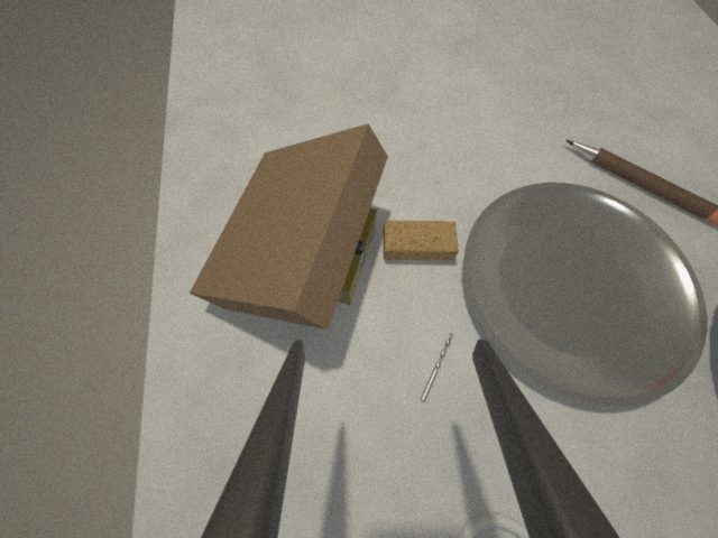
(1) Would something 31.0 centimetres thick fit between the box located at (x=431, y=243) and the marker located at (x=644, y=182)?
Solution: no
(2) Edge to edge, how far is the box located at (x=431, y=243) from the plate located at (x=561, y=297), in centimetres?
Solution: 0.4 centimetres
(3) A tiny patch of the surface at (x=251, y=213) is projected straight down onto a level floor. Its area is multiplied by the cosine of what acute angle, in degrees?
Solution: 32°
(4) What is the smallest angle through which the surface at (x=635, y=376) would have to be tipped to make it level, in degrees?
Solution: 23°
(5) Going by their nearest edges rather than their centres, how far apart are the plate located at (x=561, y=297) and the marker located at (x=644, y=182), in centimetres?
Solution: 3.5 centimetres
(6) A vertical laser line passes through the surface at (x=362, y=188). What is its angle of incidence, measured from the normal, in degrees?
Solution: 58°
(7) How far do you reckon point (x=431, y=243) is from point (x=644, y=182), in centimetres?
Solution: 19.2 centimetres
